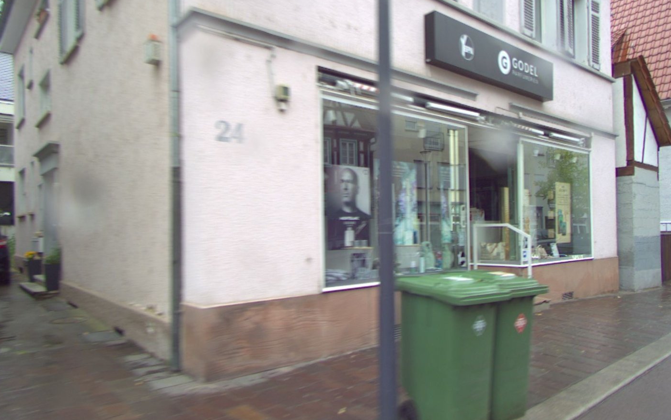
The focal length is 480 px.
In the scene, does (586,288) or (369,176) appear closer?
(369,176)

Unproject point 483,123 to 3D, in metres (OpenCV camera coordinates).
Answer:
(2.29, -1.29, 7.55)

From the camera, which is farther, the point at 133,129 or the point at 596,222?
the point at 596,222

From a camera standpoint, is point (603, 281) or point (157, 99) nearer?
point (157, 99)

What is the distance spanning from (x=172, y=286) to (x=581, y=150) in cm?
892

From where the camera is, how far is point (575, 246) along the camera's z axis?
1034 cm

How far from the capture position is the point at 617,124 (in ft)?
38.3

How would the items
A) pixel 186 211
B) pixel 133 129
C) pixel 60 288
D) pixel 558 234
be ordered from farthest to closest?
pixel 558 234 → pixel 60 288 → pixel 133 129 → pixel 186 211

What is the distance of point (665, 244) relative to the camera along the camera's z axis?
500 inches

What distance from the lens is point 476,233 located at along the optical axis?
871cm

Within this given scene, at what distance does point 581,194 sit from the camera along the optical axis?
10.4 metres

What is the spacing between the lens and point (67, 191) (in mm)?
8859

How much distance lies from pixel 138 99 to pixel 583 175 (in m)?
8.96

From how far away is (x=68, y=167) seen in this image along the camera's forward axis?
28.8 ft

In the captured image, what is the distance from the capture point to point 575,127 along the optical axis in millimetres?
9744

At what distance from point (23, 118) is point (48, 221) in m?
4.25

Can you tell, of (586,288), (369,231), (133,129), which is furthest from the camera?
(586,288)

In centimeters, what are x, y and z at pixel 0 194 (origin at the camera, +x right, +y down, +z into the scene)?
(-1585, -70, 2172)

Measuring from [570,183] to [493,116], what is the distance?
368 cm

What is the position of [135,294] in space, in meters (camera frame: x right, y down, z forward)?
(-2.54, 1.03, 5.88)

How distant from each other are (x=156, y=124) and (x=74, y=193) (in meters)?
4.16

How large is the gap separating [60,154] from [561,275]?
32.7 feet

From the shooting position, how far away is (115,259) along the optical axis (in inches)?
259
